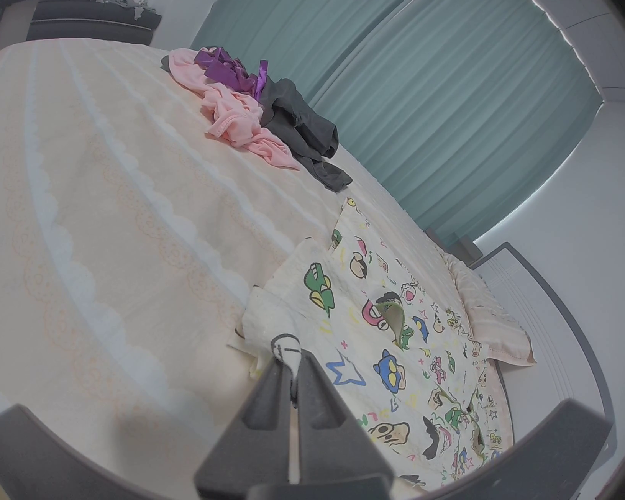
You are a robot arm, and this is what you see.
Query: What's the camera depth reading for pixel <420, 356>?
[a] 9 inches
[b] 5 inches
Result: a
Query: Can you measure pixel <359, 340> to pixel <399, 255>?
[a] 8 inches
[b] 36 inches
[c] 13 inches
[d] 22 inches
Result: c
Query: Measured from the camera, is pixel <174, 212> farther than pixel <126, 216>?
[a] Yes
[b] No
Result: a
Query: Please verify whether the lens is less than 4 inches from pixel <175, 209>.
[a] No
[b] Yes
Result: a
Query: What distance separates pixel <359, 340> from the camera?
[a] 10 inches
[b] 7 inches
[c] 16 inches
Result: b
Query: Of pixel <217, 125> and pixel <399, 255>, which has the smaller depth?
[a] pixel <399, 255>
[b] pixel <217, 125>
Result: b
